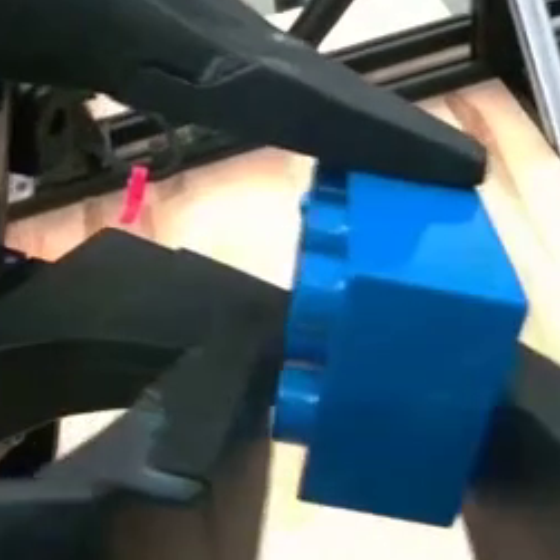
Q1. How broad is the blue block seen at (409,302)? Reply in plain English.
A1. The blue block seen at (409,302) has a width of 2.5 centimeters.

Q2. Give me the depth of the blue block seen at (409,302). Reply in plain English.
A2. The distance between the lens and the blue block seen at (409,302) is 7.5 centimeters.

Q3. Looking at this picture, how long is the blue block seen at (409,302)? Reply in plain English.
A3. The estimated length of the blue block seen at (409,302) is 4.2 centimeters.

